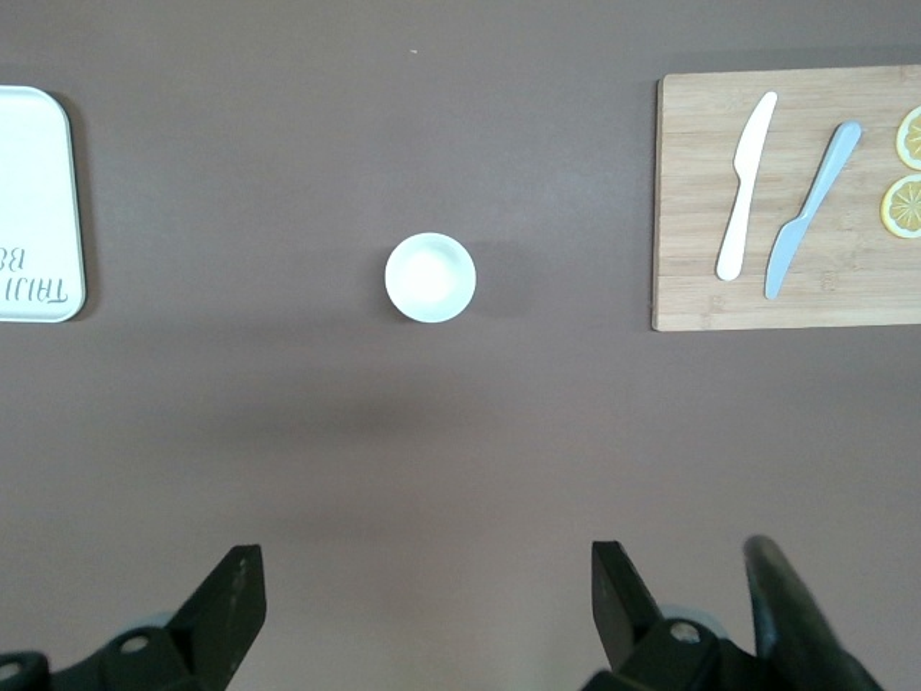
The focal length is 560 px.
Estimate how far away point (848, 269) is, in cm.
53.5
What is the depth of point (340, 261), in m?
0.55
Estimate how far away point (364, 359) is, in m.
0.57
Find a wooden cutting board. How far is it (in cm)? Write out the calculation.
Position in the image: (855, 274)
Edges: (787, 71), (787, 327)
Apparent span = 327 - 71 = 256 px
True span: about 23.8 cm
Depth = focal length * true span / apparent span = 560 * 23.8 / 256 = 52.1 cm
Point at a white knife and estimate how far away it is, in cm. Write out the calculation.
Position in the image: (753, 137)
Edges: (723, 280), (762, 95)
Apparent span = sqrt((762 - 723)^2 + (280 - 95)^2) = 189 px
True span: about 17.0 cm
Depth = focal length * true span / apparent span = 560 * 17.0 / 189 = 50.4 cm
